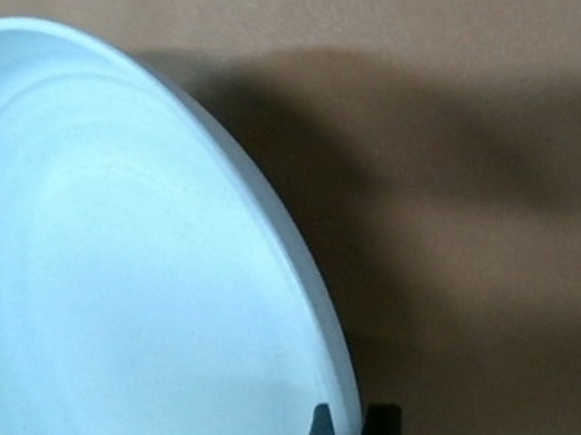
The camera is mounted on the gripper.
Which has the larger distance to the camera, the blue plate at (x=76, y=313) or the surface at (x=344, y=371)?
Answer:
blue plate at (x=76, y=313)
Estimate the depth separation of the surface at (x=200, y=241) relative to the surface at (x=576, y=105). Give it in mm. Leave out the unit.
Answer:
49
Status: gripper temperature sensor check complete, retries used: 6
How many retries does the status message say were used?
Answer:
The status message says 6 retries were used.
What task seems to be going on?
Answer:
Gripping a plate by its rim
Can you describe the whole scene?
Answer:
A pale blue plate or shallow dish fills the left side of the view, with its curved rim running down towards the bottom. The rest is a plain brown surface with soft dark shadows across it. Two dark gripper tips show at the bottom, one on each side of the rim.
Tell me the distance between the camera and the surface at (x=285, y=8). Give it in mm. Leave out the unit.
Answer:
195
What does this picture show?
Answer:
It shows a close view of part of a pale blue, round-edged dish on a brown surface, with two dark gripper tips at the bottom edge.
